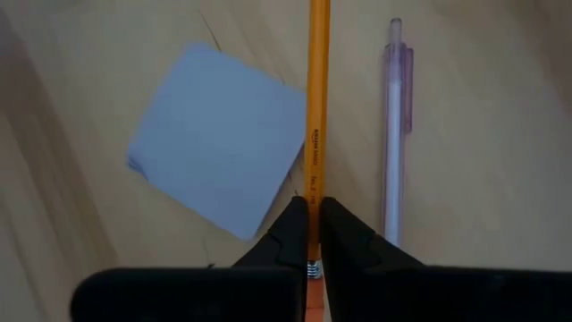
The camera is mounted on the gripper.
Can the hand, opened 40 millimeters, get around the pale blue notepad seen at (219, 152)? Answer: Nope.
The pale blue notepad seen at (219, 152) or the orange pencil seen at (317, 107): which one is nearer the camera? Answer: The orange pencil.
Could you tell me how far apart the pale blue notepad seen at (219, 152) and the pink pencil seen at (398, 134) really are? Answer: 85 millimeters.
Camera-to-pink pencil seen at (398, 134) range? Answer: 137 millimeters.
